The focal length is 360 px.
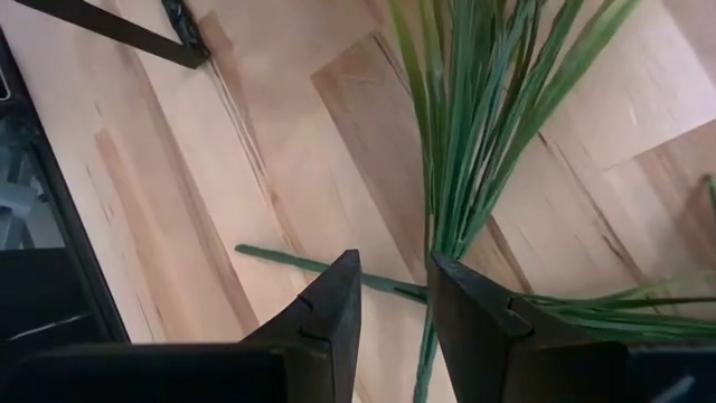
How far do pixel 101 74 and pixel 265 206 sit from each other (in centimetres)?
13.9

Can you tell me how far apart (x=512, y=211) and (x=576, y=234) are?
0.082ft

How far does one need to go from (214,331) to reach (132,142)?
0.395ft

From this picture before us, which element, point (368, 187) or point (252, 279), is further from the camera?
point (252, 279)

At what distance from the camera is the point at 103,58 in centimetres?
21.6

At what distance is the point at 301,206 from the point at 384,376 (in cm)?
9.0

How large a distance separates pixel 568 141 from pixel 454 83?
50 millimetres

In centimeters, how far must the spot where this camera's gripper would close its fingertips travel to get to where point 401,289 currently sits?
5.9

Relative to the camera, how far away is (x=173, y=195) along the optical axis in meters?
0.20

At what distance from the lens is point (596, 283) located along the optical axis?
13.9cm

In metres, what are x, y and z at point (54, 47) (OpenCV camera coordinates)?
(-0.199, -0.098, 0.229)

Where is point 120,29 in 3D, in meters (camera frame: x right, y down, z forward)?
(-0.099, -0.070, 0.145)

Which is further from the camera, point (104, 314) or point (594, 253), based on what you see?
point (104, 314)

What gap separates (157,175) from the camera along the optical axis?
0.21m

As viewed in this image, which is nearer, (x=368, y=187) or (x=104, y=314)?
(x=368, y=187)

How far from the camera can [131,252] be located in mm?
217

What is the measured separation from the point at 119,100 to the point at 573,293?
259 mm

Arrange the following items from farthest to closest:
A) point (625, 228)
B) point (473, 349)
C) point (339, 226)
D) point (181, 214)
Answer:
point (181, 214), point (339, 226), point (625, 228), point (473, 349)

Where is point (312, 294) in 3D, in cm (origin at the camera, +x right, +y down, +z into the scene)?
(-1.1, 1.9, 7.5)

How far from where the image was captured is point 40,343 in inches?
9.54

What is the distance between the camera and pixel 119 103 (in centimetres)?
21.4

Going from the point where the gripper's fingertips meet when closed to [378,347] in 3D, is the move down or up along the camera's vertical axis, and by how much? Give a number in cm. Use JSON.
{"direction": "down", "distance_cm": 5.0}

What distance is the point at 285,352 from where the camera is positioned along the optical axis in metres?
0.04

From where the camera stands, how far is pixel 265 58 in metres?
0.18

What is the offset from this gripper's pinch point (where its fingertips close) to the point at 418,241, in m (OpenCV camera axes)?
(0.013, -0.001, 0.052)

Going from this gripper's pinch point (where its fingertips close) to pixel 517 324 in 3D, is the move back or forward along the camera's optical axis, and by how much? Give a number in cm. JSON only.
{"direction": "back", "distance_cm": 4.5}

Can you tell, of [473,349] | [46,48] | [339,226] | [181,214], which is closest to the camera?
[473,349]
